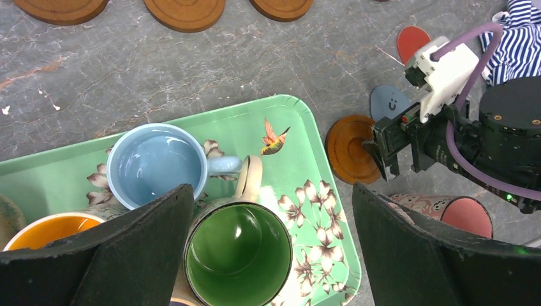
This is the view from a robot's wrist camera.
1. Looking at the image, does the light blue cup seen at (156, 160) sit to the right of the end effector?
no
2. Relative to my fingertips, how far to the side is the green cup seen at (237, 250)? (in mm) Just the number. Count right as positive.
-45
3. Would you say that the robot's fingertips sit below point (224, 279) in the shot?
no
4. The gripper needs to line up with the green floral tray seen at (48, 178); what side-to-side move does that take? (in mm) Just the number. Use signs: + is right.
-254
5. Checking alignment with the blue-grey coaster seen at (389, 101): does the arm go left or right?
right
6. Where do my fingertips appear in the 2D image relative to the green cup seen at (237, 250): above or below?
above
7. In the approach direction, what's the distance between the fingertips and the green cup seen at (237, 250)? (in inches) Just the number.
1.9
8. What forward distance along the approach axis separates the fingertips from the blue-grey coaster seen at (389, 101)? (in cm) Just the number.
27.8
